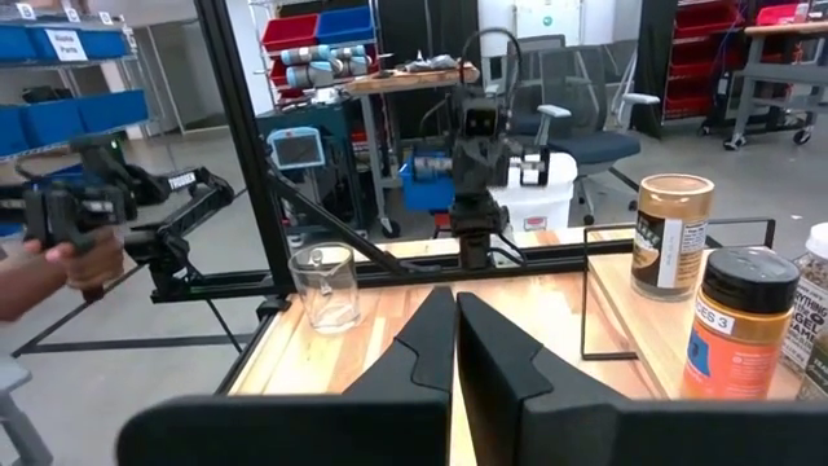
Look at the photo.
To back off from the small jar @ <748, 284>, should the gripper slide right or left? -> left
Relative to the tan-lidded jar @ <674, 194>, is the gripper on the right? Answer yes or no. -> no
Tell me if the tan-lidded jar @ <674, 194> is up or down from the small jar @ <748, 284> in this photo. -> up
From the camera's point of view, does the tan-lidded jar @ <674, 194> need to move closer or farther to get to the small jar @ <748, 284>? -> closer
